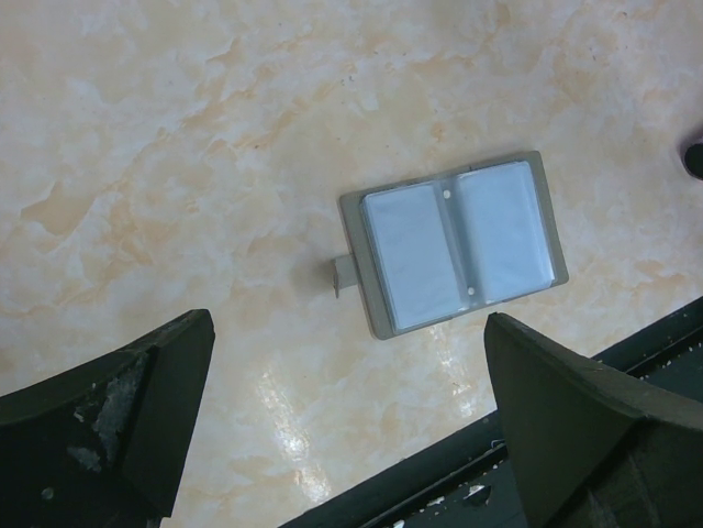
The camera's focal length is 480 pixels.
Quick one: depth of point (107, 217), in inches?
roughly 11.6in
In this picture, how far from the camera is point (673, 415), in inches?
roughly 2.8in
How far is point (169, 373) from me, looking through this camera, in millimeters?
roughly 115mm
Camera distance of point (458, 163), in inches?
roughly 14.1in
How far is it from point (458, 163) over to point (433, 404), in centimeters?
roughly 17.8cm
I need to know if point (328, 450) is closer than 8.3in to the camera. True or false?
false
